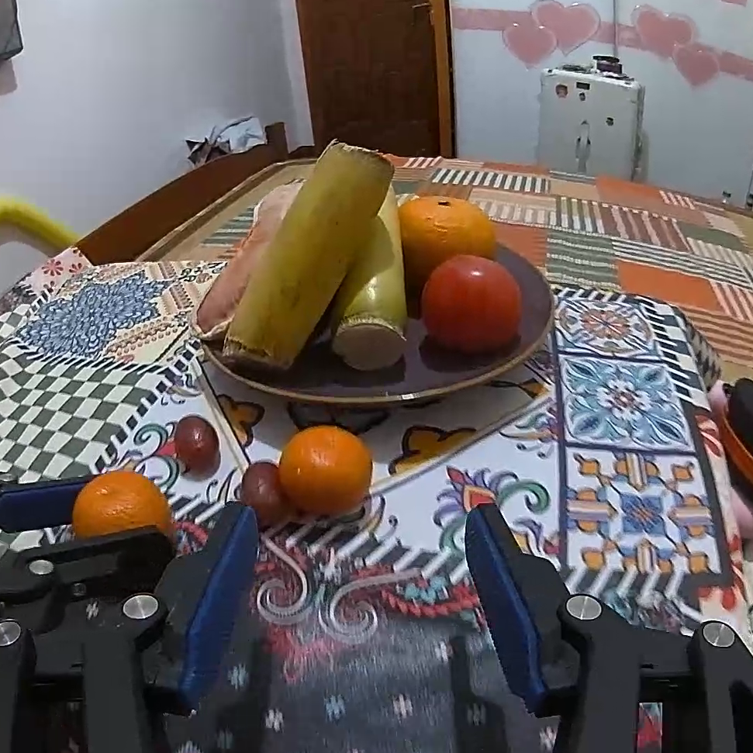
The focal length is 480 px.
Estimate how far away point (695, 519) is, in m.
0.155
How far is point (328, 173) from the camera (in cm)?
19.1
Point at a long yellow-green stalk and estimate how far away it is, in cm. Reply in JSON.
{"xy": [330, 222], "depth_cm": 19.2}
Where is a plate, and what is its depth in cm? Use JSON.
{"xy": [430, 372], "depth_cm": 22.1}
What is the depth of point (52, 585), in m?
0.105
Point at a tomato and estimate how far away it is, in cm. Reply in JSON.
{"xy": [472, 298], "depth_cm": 20.5}
